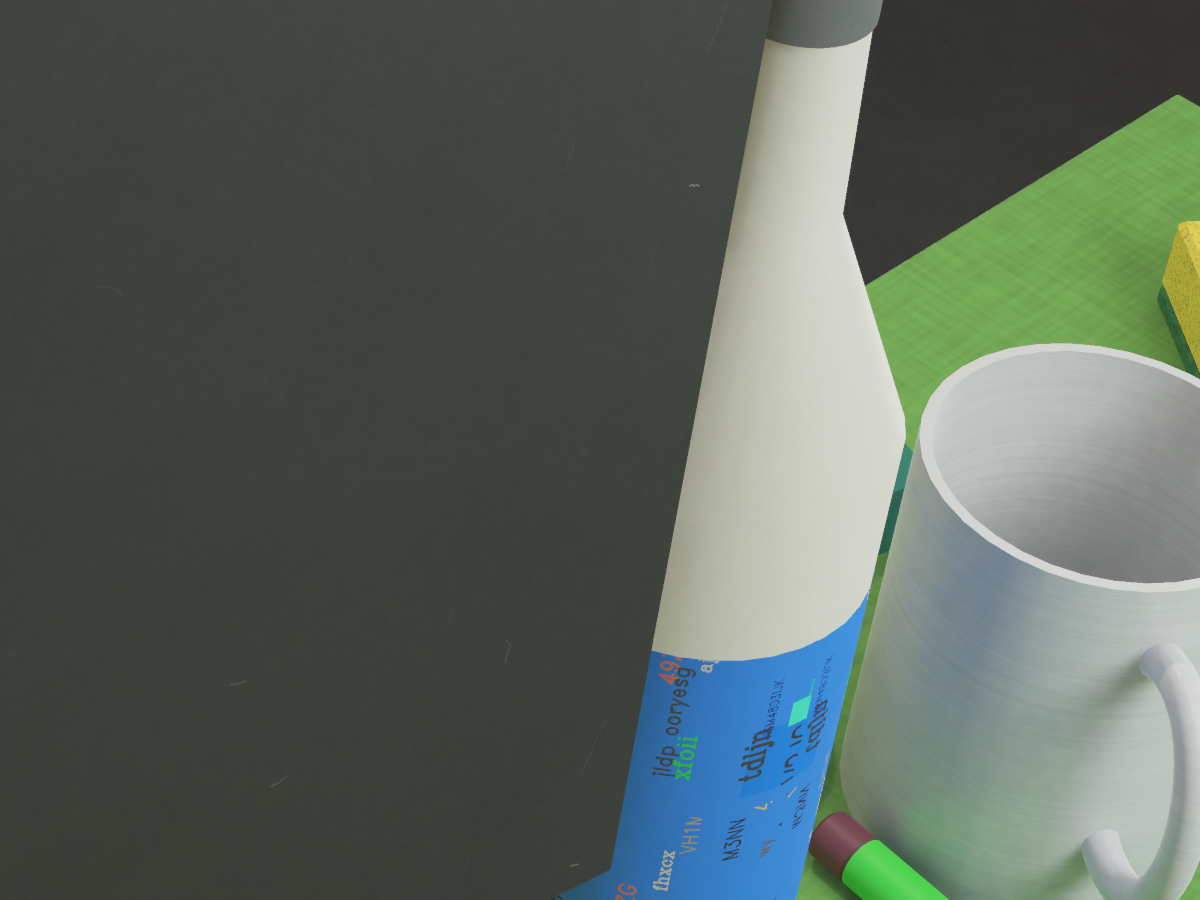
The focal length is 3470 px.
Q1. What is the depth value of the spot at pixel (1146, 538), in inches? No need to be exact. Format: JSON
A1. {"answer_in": 35}

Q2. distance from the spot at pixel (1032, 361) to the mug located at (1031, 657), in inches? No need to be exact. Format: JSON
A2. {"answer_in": 3}

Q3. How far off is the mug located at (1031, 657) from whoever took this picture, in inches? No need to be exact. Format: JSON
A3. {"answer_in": 32}

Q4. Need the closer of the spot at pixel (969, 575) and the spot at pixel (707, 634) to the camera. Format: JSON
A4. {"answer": "spot at pixel (707, 634)"}

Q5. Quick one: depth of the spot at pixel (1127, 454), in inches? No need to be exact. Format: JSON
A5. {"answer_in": 35}

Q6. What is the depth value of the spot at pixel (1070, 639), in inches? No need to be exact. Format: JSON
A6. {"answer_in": 32}

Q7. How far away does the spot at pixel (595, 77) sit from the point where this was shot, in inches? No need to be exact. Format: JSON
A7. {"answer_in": 21}

